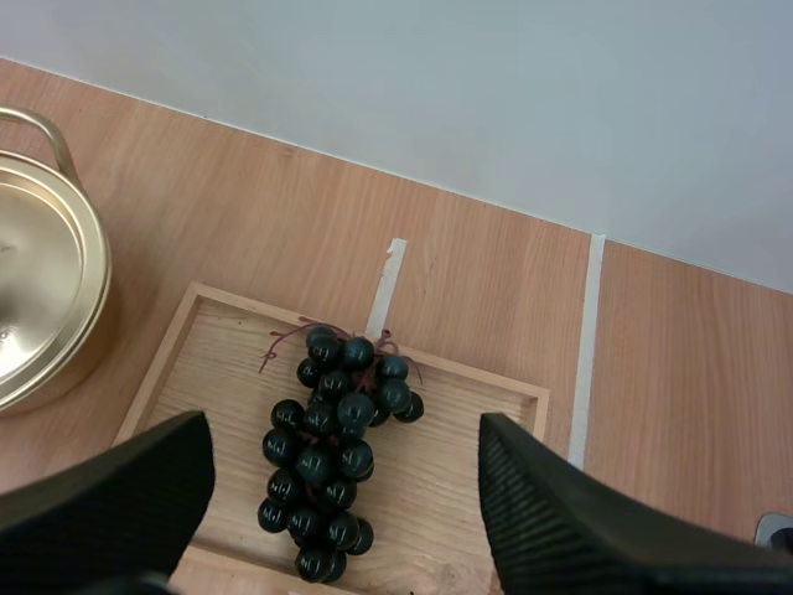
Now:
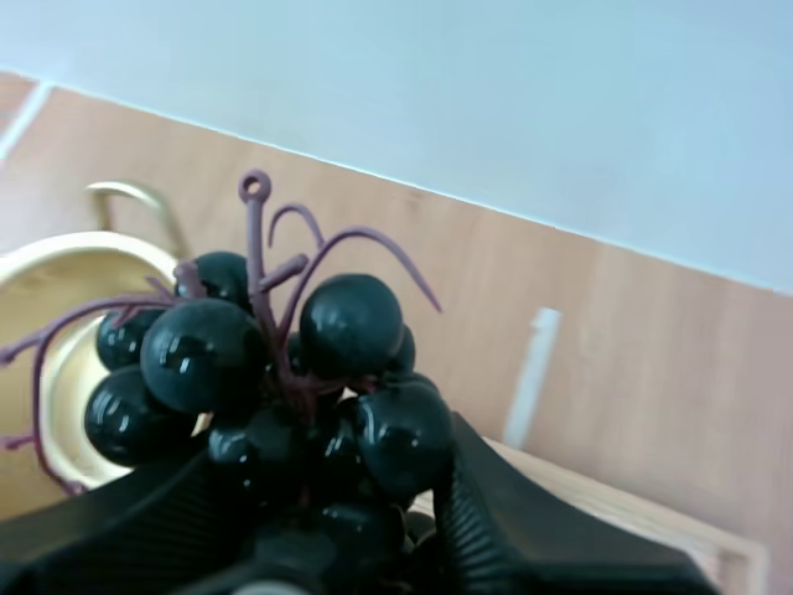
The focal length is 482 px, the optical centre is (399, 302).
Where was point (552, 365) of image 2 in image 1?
[402, 279]
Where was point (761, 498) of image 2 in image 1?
[550, 364]
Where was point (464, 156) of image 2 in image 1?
[326, 112]
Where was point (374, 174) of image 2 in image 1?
[252, 131]
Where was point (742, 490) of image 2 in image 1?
[538, 360]
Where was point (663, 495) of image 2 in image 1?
[485, 368]
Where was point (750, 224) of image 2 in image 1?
[532, 166]
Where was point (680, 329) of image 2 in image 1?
[496, 251]
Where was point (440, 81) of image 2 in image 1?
[304, 43]
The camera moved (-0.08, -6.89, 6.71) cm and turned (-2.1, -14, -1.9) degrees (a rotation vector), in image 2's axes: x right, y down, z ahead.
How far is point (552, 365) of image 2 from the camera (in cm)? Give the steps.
In image 1: (402, 279)
Lens distortion: small
Without the rotation = (402, 279) rotated by (2.1, 14, 1.9) degrees = (524, 262)
Disparity in y = 262 - 365 = -103 px
Pixels from centre = 262 - 302 = -40 px
Depth = (focal length * move down - pixels from centre * move ahead) / disparity = (482 * (-6.89) - (-40) * 6.71) / (-103) = (-3320.98 - (-268.4)) / (-103) = -3052.58 / (-103) = 29.6 cm
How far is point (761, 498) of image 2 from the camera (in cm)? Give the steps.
In image 1: (550, 364)
Lens distortion: small
Without the rotation = (550, 364) rotated by (2.1, 14, 1.9) degrees = (690, 360)
Disparity in y = 360 - 498 = -138 px
Pixels from centre = 360 - 302 = 58 px
Depth = (focal length * move down - pixels from centre * move ahead) / disparity = (482 * (-6.89) - 58 * 6.71) / (-138) = (-3320.98 - 389.18) / (-138) = -3710.16 / (-138) = 26.9 cm
